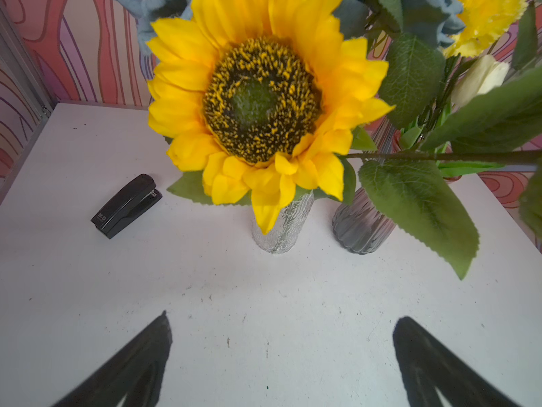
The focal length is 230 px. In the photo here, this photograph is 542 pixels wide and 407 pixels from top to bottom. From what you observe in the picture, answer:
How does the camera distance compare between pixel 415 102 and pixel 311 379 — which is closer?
pixel 415 102

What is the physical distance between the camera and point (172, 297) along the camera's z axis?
0.338m

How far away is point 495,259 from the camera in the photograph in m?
0.495

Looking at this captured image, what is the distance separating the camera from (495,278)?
1.528 feet

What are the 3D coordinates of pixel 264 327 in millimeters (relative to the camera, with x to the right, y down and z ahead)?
(-8, 171, 338)

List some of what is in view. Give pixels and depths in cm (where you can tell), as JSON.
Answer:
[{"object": "clear vase", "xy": [279, 229]}, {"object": "black stapler", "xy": [126, 206], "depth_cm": 36.2}]

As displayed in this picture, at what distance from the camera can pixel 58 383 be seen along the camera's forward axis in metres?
0.271

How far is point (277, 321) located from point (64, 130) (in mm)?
524

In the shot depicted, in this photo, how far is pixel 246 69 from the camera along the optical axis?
96mm

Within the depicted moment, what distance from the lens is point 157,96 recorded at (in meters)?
0.099

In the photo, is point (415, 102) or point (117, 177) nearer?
point (415, 102)

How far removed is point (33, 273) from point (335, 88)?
0.440m

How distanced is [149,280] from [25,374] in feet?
0.469

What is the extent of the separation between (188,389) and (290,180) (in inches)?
12.39

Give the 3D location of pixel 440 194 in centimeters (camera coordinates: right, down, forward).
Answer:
(11.5, -0.6, 14.8)

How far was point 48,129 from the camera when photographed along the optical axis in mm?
454

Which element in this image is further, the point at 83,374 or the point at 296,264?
the point at 296,264

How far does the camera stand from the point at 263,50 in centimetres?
9.3
